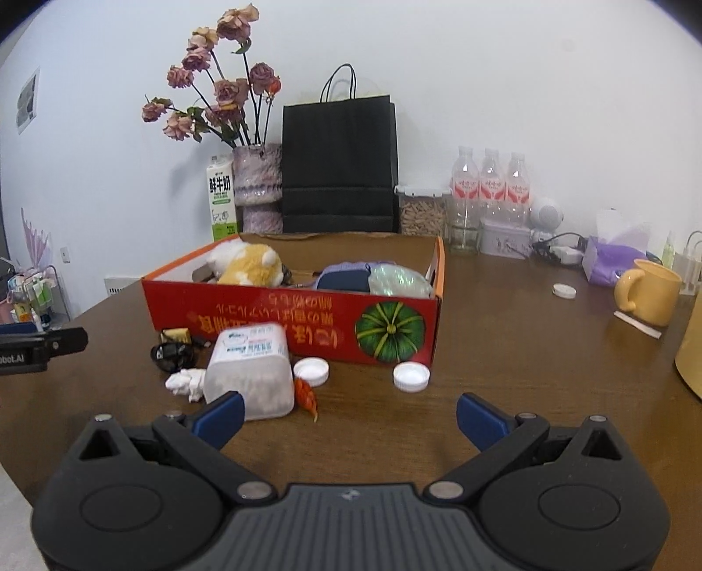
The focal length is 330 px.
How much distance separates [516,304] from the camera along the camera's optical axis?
405 millimetres

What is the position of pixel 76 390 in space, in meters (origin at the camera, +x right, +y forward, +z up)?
(-0.295, 0.249, -0.078)

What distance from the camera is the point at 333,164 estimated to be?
0.65 metres

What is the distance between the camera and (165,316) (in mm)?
334

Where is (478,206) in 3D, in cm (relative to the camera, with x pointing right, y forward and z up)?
(27.0, 63.5, 23.7)

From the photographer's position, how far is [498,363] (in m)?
0.29

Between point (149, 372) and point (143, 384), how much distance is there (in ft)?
0.07

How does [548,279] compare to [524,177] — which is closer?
[548,279]

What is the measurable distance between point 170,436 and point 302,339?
225 millimetres

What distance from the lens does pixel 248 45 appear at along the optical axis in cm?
43.4

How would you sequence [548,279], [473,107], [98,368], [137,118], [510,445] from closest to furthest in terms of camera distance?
1. [510,445]
2. [98,368]
3. [548,279]
4. [473,107]
5. [137,118]

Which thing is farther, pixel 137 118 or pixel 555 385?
pixel 137 118

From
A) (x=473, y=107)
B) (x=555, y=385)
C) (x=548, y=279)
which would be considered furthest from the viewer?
(x=473, y=107)

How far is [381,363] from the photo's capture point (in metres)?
0.29

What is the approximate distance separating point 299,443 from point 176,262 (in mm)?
300

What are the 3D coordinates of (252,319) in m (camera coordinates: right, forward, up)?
(-0.095, 0.300, -0.002)

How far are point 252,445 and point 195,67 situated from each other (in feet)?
2.33

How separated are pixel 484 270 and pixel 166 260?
3.319 feet

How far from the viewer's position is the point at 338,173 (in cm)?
65.0

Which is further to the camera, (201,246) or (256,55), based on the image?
(201,246)

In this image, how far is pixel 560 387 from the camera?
0.814ft

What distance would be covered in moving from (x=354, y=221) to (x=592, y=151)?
624mm

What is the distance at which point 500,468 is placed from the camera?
0.06 metres
